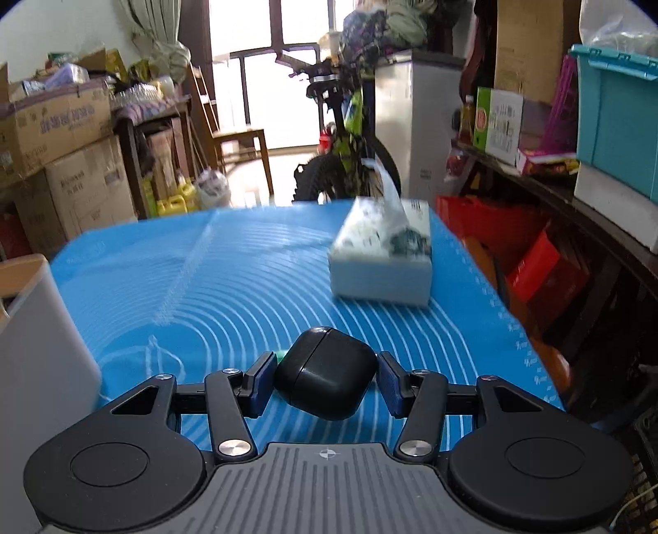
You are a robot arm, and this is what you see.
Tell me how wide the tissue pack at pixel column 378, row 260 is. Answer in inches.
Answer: 3.4 in
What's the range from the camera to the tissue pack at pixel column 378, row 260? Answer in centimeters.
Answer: 25.4 cm
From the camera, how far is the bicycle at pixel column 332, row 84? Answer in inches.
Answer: 25.7 in
